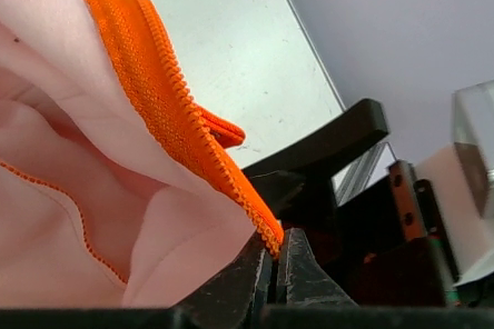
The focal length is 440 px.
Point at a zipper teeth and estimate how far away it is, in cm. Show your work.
Position in the image: (168, 61)
Endpoints: (140, 7), (271, 253)
Size in pixels = sqrt((271 - 140)**2 + (253 - 7)**2) = 279 px
Real size ~ 8.7 cm
Distance from the camera = focal length * real size / size in pixels = 440 * 8.7 / 279 = 13.7 cm
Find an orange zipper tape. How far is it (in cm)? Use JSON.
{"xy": [129, 25], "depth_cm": 13.4}
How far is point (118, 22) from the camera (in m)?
0.133
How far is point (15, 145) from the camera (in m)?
0.237
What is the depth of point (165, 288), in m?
0.173
